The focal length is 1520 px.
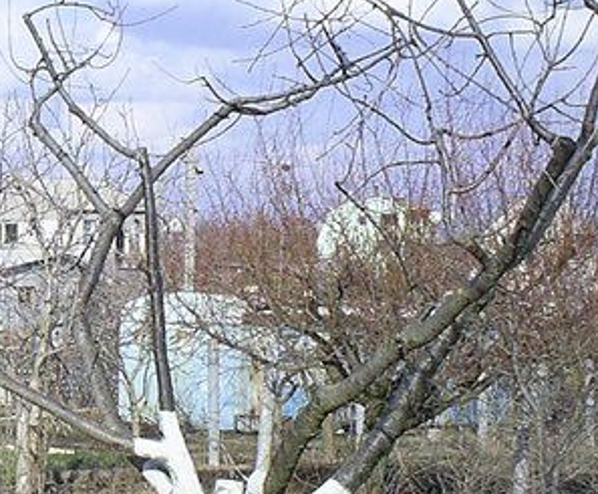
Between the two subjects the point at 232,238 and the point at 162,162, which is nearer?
the point at 162,162

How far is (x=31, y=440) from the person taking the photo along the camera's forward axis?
13380 millimetres

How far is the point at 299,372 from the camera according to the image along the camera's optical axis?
11.1m

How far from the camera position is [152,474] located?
510cm

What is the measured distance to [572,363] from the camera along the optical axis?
9.36m

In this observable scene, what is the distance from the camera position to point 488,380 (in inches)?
398

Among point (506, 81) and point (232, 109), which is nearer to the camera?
point (506, 81)

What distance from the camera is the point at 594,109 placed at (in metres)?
4.15

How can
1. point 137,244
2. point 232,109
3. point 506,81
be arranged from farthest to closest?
point 137,244 > point 232,109 > point 506,81

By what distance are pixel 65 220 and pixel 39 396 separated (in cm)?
781

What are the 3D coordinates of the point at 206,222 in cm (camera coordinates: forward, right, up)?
(1517, -93, 24)

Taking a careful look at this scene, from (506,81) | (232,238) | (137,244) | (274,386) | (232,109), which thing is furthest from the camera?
(137,244)

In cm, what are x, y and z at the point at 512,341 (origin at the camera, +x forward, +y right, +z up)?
(902, 127, -56)

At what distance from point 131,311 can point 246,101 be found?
8870 mm

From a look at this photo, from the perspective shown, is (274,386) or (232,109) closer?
(232,109)

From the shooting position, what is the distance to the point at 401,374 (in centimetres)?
504

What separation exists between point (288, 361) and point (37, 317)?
2.11 meters

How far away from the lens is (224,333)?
44.6ft

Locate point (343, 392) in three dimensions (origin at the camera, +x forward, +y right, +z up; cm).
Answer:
(468, 14, -45)

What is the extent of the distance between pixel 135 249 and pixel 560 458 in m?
9.49

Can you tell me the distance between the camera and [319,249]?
1317cm

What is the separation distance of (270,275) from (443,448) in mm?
2609

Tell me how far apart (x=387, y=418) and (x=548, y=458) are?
11.0 ft
